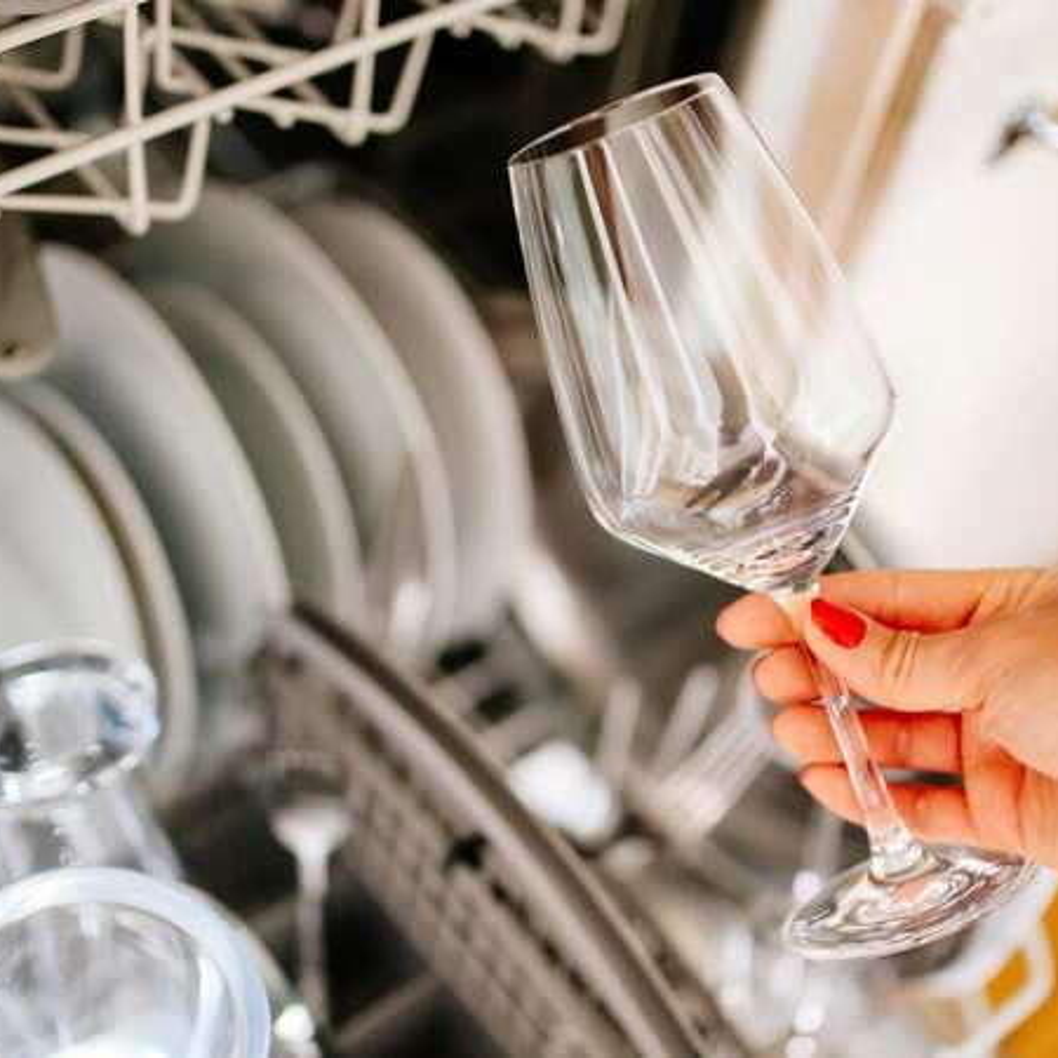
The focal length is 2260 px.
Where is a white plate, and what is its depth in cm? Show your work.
Position in the image: (327, 370)
Endpoints: (205, 191), (450, 628)
Span in the image = √((450 - 205)² + (628 - 191)²) = 501 px
True span ≈ 18.6 cm
Distance = focal length · true span / span in the image = 2260 · 18.6 / 501 = 83.9 cm
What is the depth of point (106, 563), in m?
0.763
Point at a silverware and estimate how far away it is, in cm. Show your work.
Position in the image: (311, 849)
Endpoints: (302, 755), (318, 1023)
Span in the image = √((318 - 302)² + (1023 - 755)²) = 268 px
True span ≈ 8.9 cm
Distance = focal length · true span / span in the image = 2260 · 8.9 / 268 = 75.1 cm
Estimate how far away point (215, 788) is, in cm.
81.8
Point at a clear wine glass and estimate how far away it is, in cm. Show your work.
Position in the image: (727, 414)
Endpoints: (614, 104), (918, 943)
Span in the image = √((918 - 614)² + (943 - 104)²) = 892 px
True span ≈ 24.7 cm
Distance = focal length · true span / span in the image = 2260 · 24.7 / 892 = 62.6 cm
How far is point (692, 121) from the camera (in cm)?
60.2
